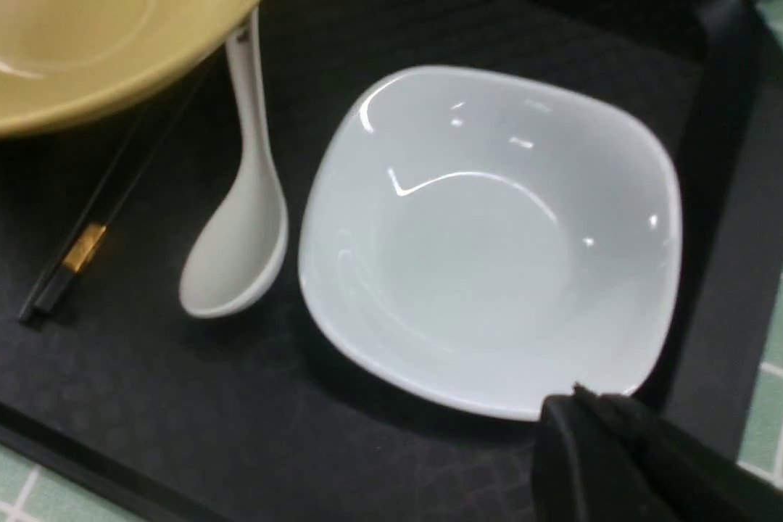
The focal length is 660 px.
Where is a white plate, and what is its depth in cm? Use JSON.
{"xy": [485, 240], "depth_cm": 26.2}
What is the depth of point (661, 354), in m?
0.224
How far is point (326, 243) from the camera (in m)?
0.235
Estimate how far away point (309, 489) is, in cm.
23.0
